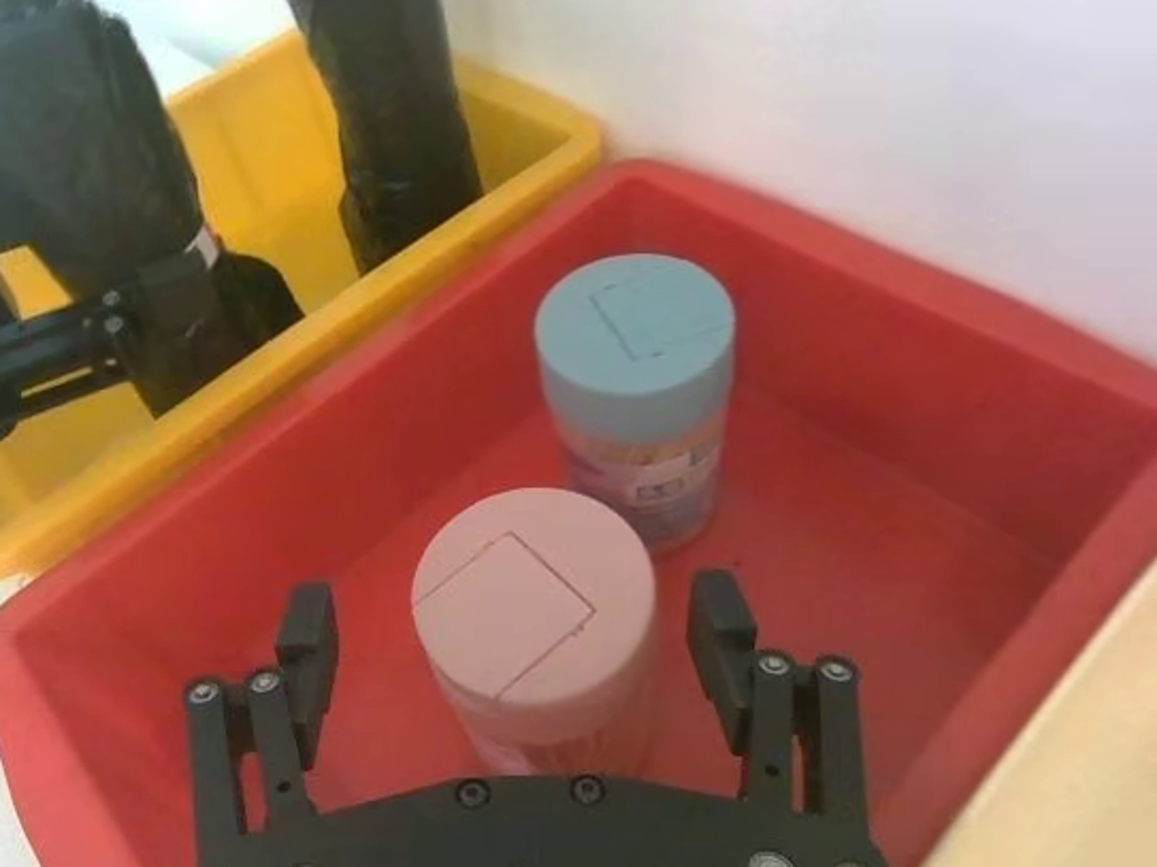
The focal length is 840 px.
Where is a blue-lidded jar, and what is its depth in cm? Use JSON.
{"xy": [638, 326], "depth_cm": 20.4}
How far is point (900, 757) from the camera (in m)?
0.20
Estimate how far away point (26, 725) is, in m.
0.18
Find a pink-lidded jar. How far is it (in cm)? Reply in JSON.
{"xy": [533, 589], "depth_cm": 16.4}
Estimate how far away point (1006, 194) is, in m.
0.20
